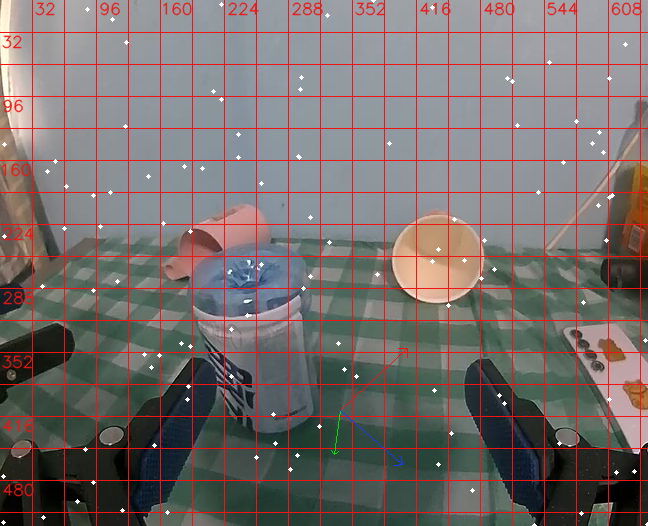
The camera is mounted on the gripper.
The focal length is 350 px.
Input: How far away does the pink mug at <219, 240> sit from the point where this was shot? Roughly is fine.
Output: I'd say 350 mm.
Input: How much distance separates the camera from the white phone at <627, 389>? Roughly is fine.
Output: That's 187 mm.
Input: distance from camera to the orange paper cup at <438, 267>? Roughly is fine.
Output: That's 370 mm.
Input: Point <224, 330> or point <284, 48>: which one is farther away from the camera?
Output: Point <284, 48>, it's more distant.
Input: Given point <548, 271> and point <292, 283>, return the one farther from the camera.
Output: It would be point <548, 271>.
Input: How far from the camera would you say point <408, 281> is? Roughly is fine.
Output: 344 mm.
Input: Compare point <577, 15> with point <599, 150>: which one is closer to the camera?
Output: Point <577, 15> sits closer.
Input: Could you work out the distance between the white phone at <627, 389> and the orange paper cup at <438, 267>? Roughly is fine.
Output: My estimate is 234 mm.
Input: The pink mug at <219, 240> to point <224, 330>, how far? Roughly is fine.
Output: Somewhere around 196 mm.
